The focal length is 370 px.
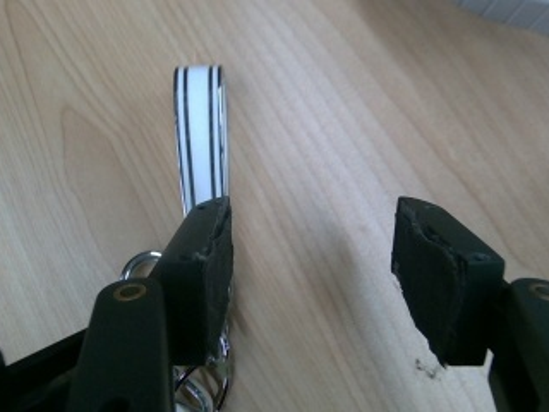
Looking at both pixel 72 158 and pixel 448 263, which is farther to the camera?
pixel 72 158

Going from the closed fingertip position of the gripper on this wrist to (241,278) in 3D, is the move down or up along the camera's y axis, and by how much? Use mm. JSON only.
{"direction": "down", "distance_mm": 21}

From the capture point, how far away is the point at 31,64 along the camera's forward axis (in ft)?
0.516

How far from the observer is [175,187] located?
0.148 metres

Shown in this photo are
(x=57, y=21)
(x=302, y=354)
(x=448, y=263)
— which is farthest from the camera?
(x=57, y=21)

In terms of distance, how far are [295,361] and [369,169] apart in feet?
0.257

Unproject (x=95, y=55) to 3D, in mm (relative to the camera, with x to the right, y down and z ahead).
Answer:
(-75, -63, 157)

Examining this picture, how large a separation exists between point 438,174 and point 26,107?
169mm

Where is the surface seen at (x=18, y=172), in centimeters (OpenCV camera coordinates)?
(-10.2, -1.3, 15.1)

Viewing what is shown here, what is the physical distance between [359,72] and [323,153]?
3.7cm

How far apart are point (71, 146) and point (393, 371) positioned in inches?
6.01

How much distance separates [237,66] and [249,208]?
0.195 ft

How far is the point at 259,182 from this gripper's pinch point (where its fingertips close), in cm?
4.2

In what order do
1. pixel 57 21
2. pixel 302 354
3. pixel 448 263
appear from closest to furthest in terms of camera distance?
pixel 448 263 → pixel 302 354 → pixel 57 21

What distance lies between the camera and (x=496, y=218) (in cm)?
14.2

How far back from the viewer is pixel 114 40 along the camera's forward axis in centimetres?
15.8

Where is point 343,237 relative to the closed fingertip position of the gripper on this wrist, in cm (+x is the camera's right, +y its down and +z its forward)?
(1.5, 0.6, 3.1)

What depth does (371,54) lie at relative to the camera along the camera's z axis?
15.3 cm

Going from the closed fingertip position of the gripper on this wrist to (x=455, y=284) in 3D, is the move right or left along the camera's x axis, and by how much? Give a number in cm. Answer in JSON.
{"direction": "right", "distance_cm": 2.3}

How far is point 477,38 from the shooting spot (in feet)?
0.501

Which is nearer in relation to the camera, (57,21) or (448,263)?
(448,263)

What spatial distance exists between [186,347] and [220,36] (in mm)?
129

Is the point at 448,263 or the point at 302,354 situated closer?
the point at 448,263

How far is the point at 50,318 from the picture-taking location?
0.467ft

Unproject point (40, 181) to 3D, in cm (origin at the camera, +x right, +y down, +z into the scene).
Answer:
(-9.3, -1.0, 15.0)

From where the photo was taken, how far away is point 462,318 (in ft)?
0.233

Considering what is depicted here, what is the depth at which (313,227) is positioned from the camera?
144 mm
